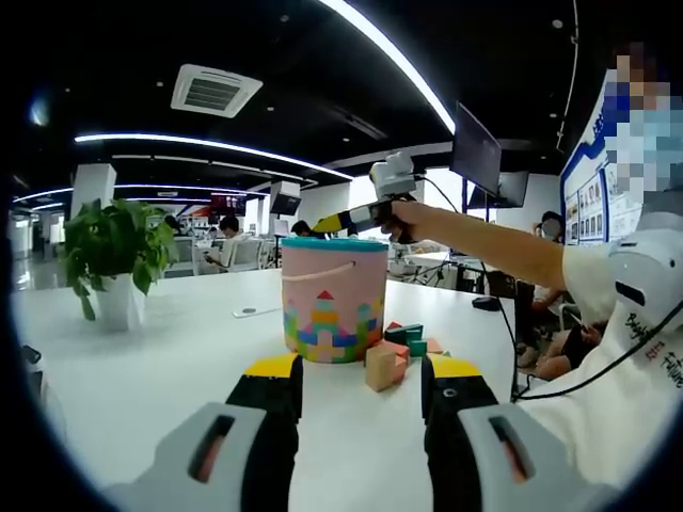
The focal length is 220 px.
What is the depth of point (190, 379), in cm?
22.9
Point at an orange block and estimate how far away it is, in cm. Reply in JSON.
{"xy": [432, 346], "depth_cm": 38.9}
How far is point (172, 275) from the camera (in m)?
1.975
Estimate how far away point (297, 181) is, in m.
6.218
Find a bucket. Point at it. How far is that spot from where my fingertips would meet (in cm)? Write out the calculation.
Where the fingertips would meet: at (352, 345), depth ~ 12.4 cm
Bucket: at (333, 277), depth ~ 32.9 cm
Ahead = object depth - fingertip depth = 32.9 - 12.4 = 20.5 cm
Right of the fingertips ~ -3.1 cm
Down from the fingertips ~ -2.3 cm
Distance = sqrt(ahead**2 + right**2 + down**2) = sqrt(20.5**2 + (-3.1)**2 + (-2.3)**2) = 20.9 cm
